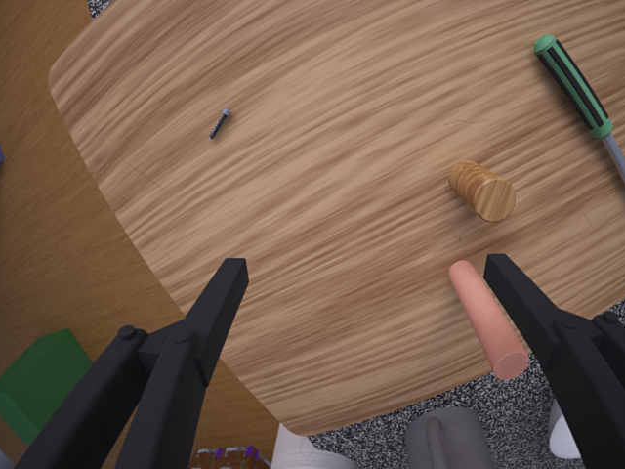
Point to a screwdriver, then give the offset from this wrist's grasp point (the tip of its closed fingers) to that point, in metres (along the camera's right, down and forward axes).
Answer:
(585,105), offset (0.128, -0.083, 0.027)

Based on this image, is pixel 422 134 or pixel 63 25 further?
pixel 63 25

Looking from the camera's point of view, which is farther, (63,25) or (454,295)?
(63,25)

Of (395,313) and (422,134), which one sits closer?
(422,134)

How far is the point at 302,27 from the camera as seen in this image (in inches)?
6.34

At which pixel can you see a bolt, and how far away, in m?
[220,122], 0.181 m

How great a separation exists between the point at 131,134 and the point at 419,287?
0.20 metres

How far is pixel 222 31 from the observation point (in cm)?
16.5

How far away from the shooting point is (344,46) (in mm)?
163

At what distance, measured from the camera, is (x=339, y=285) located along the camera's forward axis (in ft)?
0.70

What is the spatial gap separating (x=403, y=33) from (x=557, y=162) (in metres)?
0.12

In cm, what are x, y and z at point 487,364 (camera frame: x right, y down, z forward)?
(12.9, 9.8, 22.7)

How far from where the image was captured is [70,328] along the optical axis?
1.20 m

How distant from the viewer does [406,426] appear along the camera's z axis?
0.859ft

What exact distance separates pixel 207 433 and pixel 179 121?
151.4cm

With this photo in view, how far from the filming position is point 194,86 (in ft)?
0.58

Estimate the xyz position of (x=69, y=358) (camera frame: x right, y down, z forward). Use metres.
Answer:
(-1.000, 0.496, 1.143)

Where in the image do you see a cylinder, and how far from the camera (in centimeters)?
(482, 191), 13.7 centimeters

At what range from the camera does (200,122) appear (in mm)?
185

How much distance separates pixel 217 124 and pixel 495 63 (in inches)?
6.09
